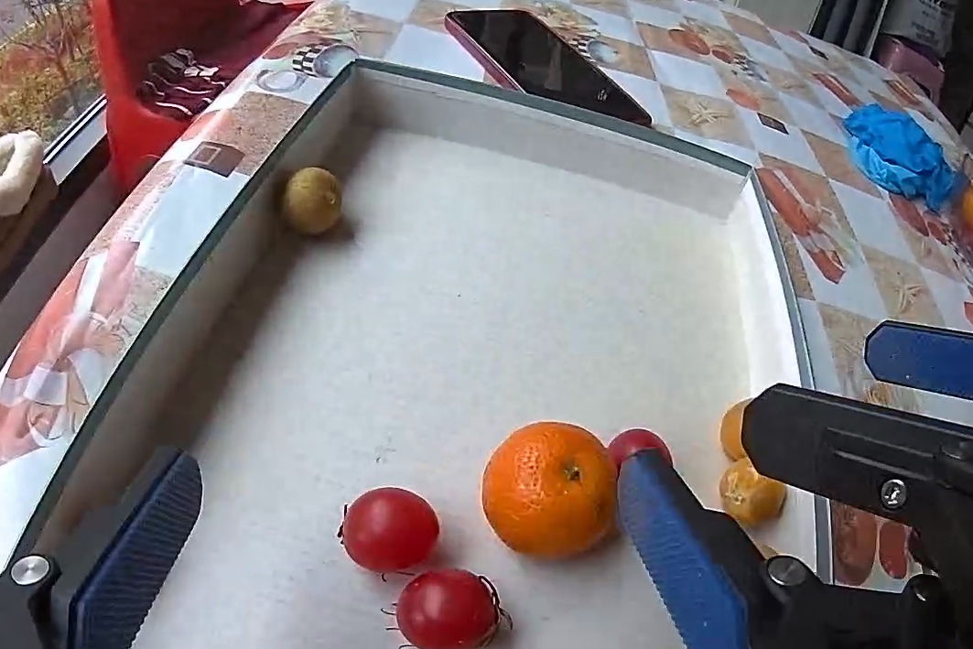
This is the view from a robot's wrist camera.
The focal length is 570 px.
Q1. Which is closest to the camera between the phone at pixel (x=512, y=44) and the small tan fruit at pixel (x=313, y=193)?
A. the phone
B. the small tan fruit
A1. B.

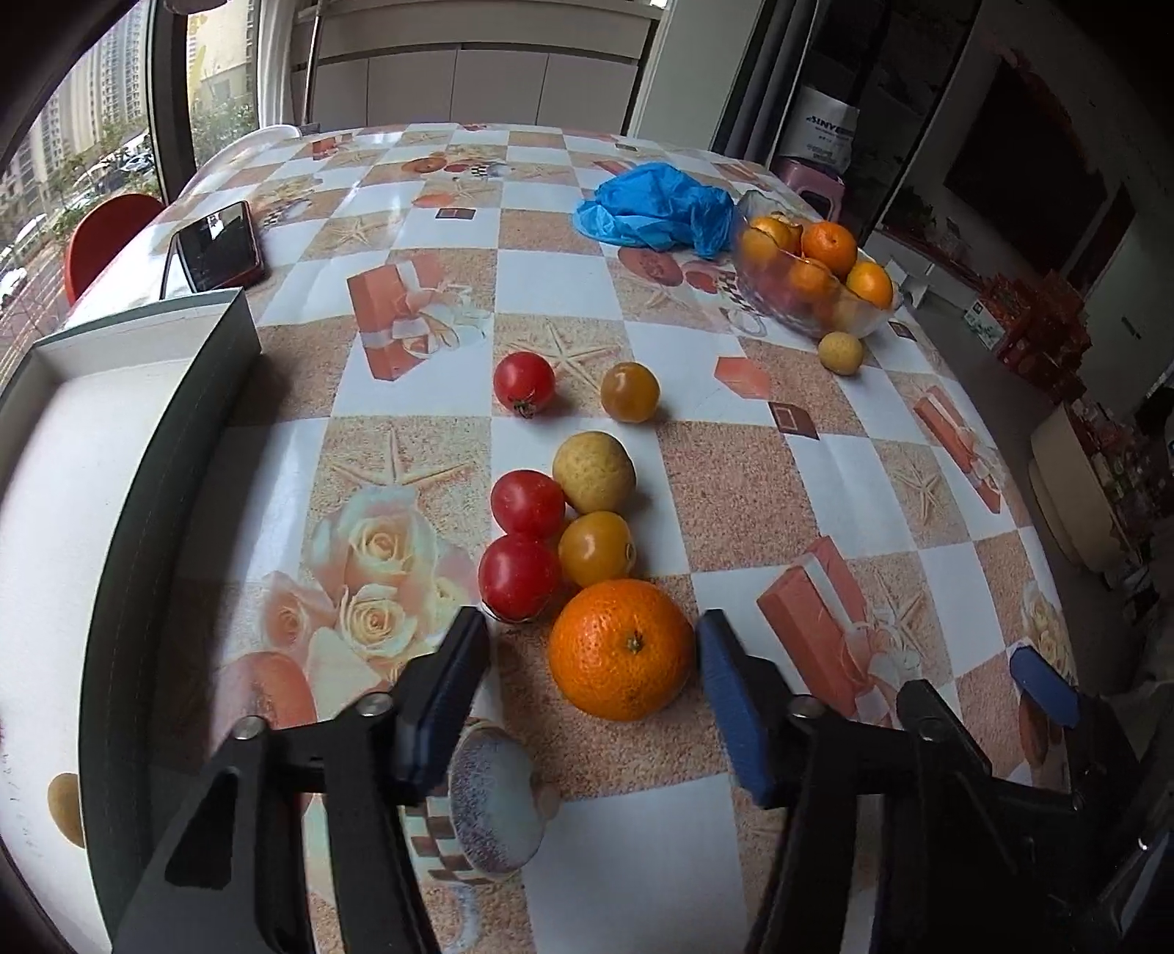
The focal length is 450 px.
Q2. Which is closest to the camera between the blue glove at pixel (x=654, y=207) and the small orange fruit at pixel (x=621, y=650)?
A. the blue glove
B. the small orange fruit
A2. B.

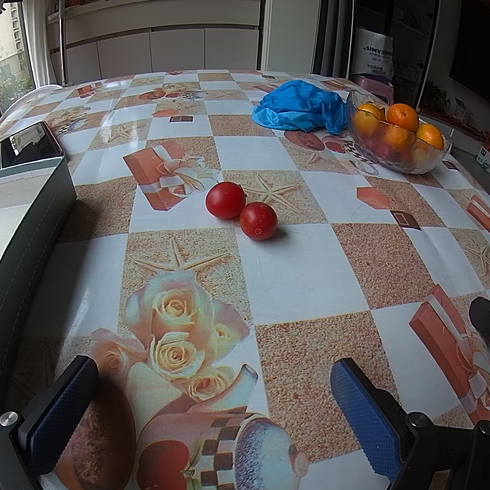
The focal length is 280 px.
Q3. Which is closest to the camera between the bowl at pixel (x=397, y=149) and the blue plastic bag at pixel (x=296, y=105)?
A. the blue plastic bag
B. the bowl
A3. B.

